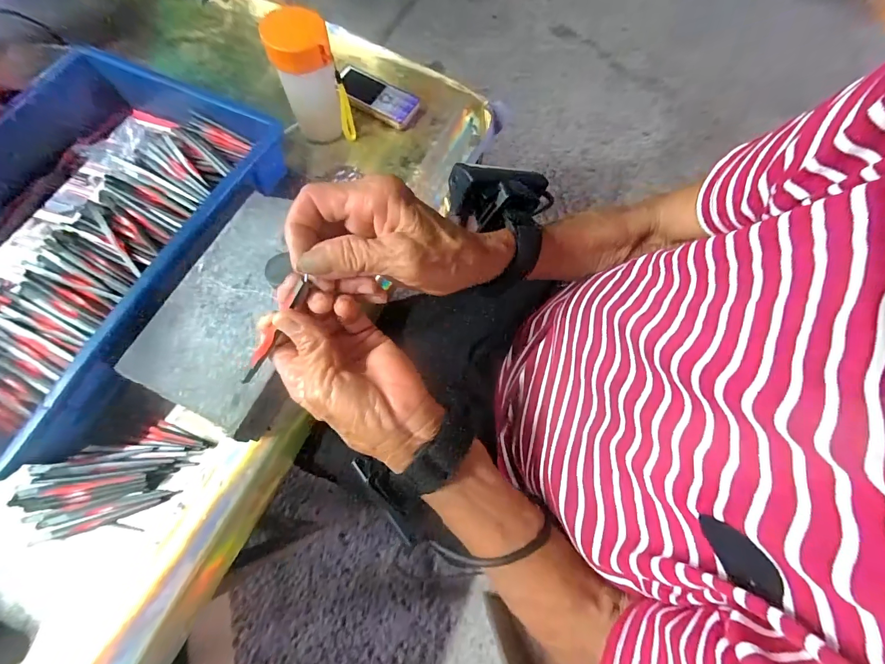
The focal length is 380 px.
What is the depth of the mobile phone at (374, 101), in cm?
53.9
